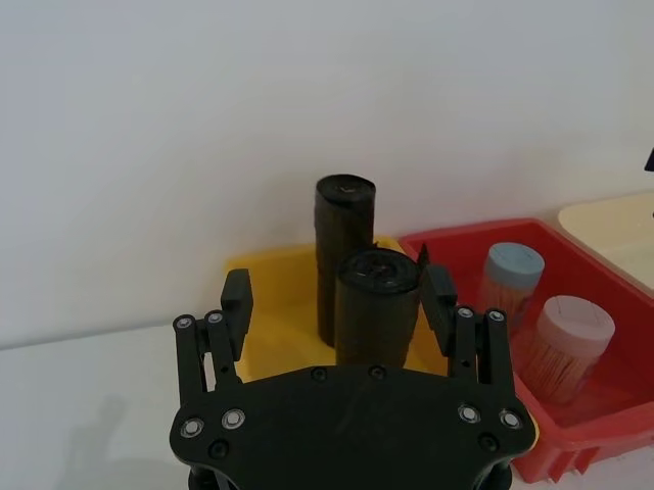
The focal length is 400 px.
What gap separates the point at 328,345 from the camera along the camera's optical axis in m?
0.39

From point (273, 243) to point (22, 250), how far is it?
0.706ft

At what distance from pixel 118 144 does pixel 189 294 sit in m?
0.16

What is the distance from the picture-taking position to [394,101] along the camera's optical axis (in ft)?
1.28

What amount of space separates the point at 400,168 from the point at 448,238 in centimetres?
9.4

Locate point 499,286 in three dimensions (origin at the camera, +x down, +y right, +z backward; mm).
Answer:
(45, 160, -376)

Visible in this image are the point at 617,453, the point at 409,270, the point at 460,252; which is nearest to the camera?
the point at 409,270

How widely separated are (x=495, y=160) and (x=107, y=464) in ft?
1.52

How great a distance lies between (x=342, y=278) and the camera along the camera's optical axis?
8.70 inches

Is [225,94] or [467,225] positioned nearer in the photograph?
[225,94]

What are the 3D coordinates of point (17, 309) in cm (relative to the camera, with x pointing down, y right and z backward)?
(6.3, -27.6, -35.4)

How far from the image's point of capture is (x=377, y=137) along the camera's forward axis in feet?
1.32

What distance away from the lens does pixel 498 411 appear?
0.11 meters

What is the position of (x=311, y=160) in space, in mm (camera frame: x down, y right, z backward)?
(-75, -17, -389)

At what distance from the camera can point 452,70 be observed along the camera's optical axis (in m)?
0.40

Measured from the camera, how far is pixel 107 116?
31.8 cm

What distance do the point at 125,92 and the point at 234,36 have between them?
0.10 meters

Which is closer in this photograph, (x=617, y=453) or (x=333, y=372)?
(x=333, y=372)

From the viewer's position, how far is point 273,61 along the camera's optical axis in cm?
34.2

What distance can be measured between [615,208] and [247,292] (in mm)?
562

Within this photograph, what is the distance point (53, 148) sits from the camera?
31.5cm

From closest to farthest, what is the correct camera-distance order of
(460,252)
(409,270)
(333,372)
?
1. (333,372)
2. (409,270)
3. (460,252)

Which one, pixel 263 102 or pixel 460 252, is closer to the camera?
pixel 263 102
